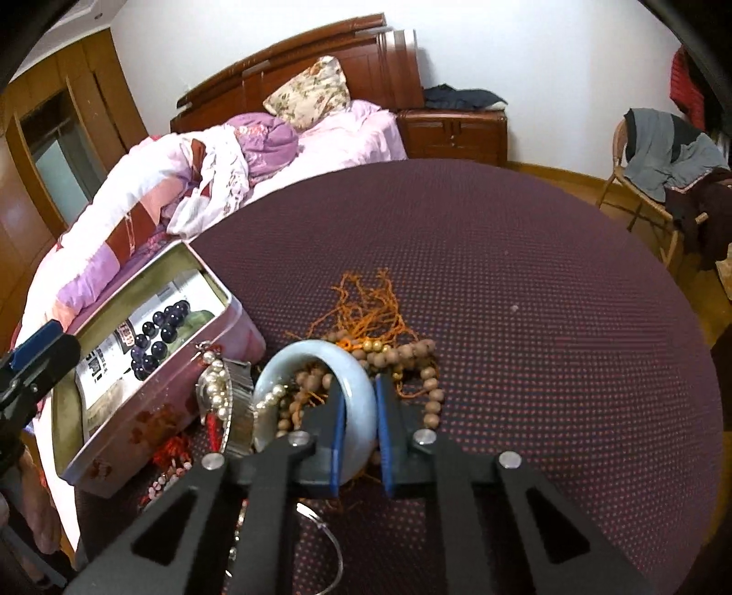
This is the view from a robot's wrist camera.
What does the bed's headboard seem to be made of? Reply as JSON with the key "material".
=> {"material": "wood"}
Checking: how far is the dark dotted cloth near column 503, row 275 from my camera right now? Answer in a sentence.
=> In camera coordinates, the dark dotted cloth near column 503, row 275 has a depth of 17.9 cm.
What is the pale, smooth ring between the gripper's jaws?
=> It looks like a bangle bracelet.
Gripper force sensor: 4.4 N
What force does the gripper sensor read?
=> The gripper force sensor reads 4.4 N.
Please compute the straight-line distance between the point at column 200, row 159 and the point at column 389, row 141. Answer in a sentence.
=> The distance from the point at column 200, row 159 to the point at column 389, row 141 is 78.6 cm.
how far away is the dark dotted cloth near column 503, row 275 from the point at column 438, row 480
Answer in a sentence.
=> Going straight from the point at column 438, row 480 to the dark dotted cloth near column 503, row 275 covers 16.1 cm.
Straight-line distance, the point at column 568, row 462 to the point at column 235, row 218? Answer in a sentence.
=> The straight-line distance between the point at column 568, row 462 and the point at column 235, row 218 is 40.8 cm.
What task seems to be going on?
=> The gripper seems to be picking up or moving a piece of jewelry on the table.
